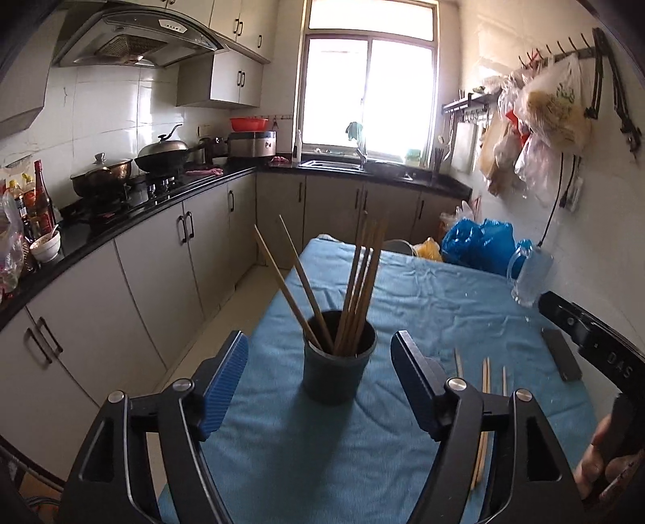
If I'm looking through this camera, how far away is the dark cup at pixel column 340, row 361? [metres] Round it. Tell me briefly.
0.2 meters.
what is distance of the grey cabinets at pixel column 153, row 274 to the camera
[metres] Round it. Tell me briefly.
Estimated at 0.8 meters.
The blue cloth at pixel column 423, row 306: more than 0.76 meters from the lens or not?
No.
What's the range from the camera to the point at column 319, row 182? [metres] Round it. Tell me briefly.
About 1.5 meters.
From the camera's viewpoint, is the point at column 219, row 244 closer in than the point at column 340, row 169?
Yes.
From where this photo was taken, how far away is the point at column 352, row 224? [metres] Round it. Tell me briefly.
Roughly 1.6 meters.
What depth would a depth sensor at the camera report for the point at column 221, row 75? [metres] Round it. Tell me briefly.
1.1 meters.
